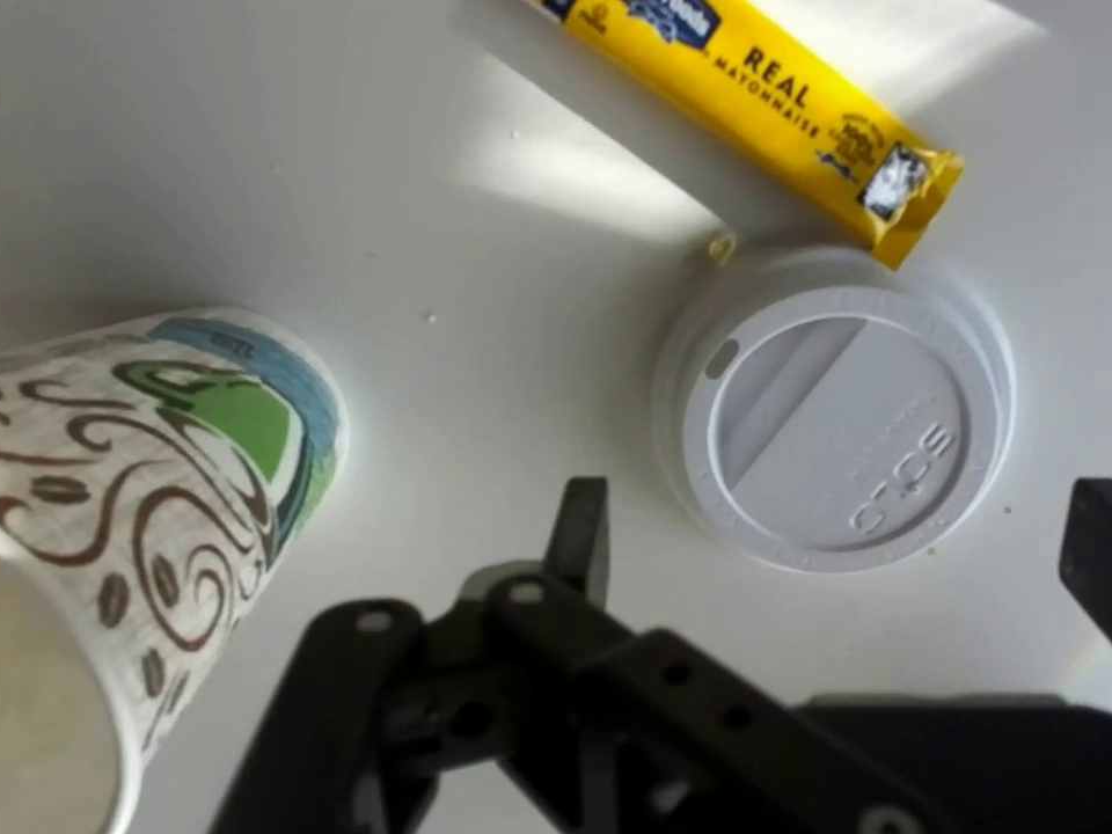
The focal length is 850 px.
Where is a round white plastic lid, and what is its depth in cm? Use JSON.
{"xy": [835, 380], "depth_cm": 21.0}
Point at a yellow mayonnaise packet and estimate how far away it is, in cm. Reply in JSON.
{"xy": [717, 59], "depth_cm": 18.1}
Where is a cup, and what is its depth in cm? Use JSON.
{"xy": [136, 444], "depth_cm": 14.6}
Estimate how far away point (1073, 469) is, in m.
0.224
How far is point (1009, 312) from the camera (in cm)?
20.9
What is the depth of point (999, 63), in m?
0.188
